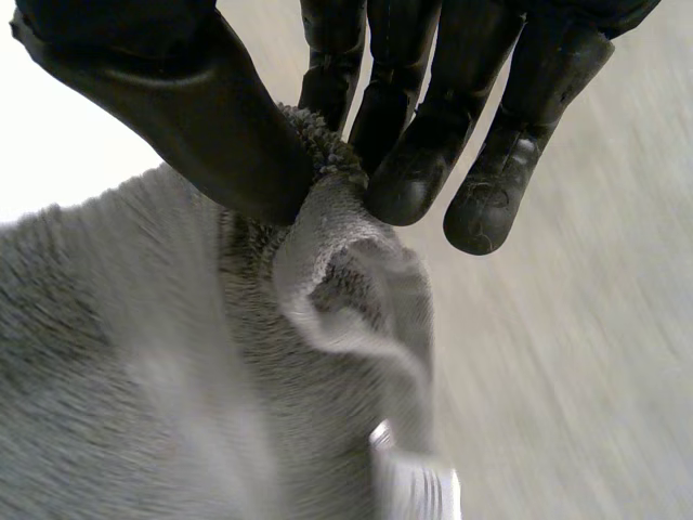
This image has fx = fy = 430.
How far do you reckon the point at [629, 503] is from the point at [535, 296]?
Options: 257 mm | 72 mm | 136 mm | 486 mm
257 mm

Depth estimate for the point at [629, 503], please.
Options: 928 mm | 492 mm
492 mm

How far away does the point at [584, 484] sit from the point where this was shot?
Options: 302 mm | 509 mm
509 mm

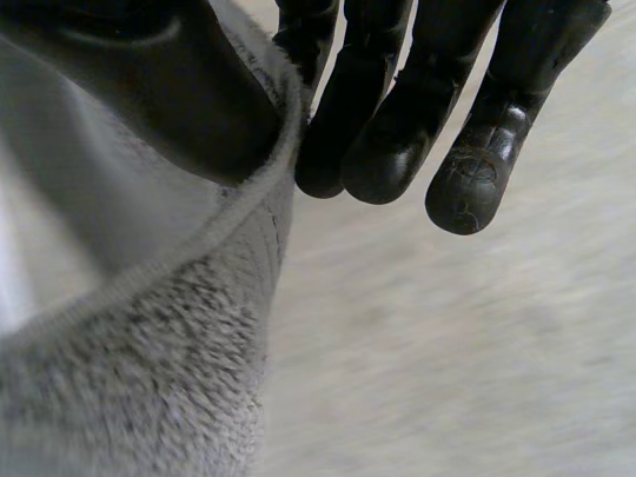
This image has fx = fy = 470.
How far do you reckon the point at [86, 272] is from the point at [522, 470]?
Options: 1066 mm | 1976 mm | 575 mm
575 mm

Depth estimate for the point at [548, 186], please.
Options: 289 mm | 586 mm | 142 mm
586 mm

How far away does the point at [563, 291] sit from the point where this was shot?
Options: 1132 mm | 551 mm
551 mm

